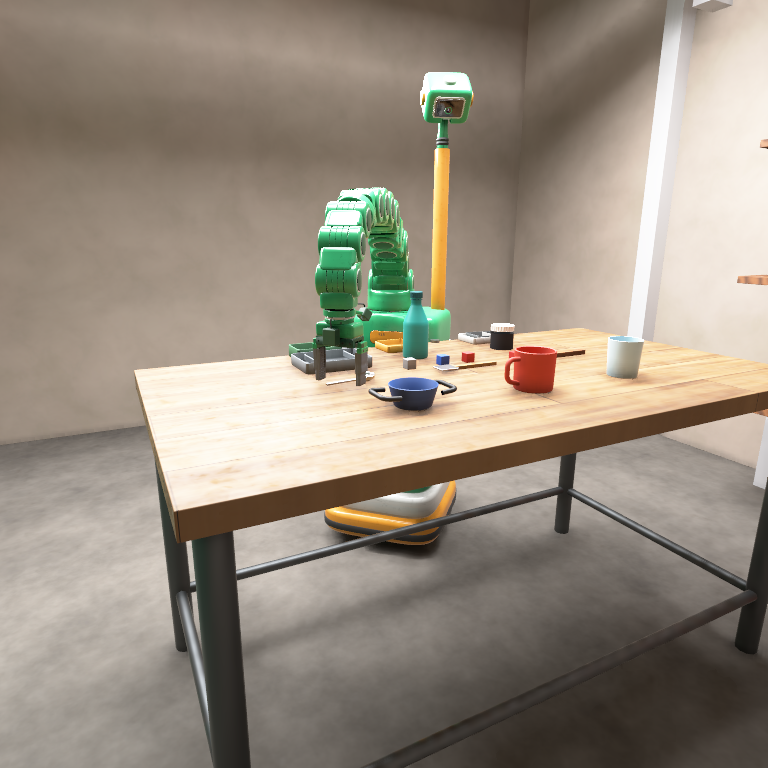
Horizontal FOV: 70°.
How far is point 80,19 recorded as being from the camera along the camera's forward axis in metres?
2.770

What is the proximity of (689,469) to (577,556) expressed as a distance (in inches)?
44.76

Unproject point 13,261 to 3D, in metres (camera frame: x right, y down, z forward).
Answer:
(-1.935, -0.640, 2.879)

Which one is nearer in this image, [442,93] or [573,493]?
[442,93]

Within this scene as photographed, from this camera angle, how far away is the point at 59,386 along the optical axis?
3111mm

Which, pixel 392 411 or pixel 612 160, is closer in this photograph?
pixel 392 411

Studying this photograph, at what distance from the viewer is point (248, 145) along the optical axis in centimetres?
326.2

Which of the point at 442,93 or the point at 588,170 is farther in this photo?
the point at 588,170

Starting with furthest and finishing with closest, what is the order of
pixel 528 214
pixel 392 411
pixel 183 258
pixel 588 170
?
1. pixel 528 214
2. pixel 588 170
3. pixel 183 258
4. pixel 392 411

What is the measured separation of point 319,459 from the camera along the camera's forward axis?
83.5cm

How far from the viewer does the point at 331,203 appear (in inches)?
47.85

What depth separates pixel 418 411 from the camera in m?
1.064

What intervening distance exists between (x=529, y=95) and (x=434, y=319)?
111.35 inches

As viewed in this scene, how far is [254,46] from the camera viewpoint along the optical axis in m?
3.153

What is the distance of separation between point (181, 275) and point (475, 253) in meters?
2.119

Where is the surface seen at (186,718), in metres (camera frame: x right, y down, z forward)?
(-0.477, 0.808, 1.331)

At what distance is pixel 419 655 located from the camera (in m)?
1.533

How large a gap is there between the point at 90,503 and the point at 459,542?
159.2 centimetres

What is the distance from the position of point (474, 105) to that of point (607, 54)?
0.916 m

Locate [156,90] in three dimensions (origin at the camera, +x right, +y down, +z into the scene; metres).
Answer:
(-1.233, -1.591, 2.988)

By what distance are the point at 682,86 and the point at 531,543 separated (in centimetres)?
245.4

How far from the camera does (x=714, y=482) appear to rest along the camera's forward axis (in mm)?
2619

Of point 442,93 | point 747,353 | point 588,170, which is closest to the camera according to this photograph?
point 442,93
